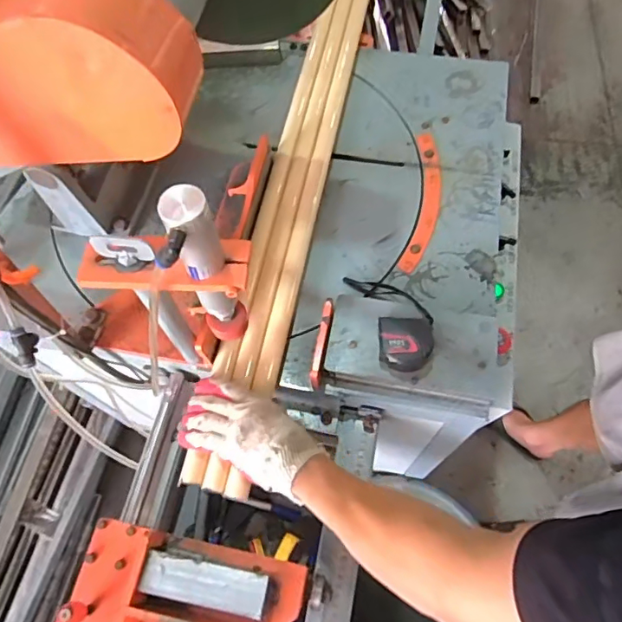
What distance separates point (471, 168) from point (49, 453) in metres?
1.17

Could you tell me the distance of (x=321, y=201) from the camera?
29.73 inches

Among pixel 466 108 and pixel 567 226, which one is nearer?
pixel 466 108

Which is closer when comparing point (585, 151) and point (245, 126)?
point (245, 126)

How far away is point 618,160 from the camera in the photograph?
1756mm

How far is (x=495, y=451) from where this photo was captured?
1308 mm

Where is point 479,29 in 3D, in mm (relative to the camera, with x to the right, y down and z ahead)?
(627, -1046, 1907)

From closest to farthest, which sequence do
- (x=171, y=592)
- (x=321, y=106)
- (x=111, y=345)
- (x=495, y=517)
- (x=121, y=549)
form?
(x=171, y=592), (x=121, y=549), (x=111, y=345), (x=321, y=106), (x=495, y=517)

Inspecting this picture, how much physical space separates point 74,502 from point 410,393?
101.0 centimetres

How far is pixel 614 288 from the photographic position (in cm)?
151.1

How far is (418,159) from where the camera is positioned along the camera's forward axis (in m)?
0.81

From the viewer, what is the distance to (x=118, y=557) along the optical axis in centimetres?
57.0

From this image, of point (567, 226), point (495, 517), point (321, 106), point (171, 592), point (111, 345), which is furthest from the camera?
point (567, 226)

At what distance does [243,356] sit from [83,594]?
0.31 m

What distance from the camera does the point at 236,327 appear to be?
54.1 cm

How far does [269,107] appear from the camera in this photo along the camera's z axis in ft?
2.85

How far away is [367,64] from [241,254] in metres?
0.61

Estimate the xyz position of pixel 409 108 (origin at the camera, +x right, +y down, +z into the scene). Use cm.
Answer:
(16.5, -33.9, 86.0)

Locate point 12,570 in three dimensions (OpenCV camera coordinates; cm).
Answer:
(-67.9, 59.0, 116.5)

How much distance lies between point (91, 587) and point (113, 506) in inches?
31.10

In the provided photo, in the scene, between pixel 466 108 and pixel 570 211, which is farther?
pixel 570 211

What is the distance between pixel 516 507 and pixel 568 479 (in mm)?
163

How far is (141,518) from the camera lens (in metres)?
0.64
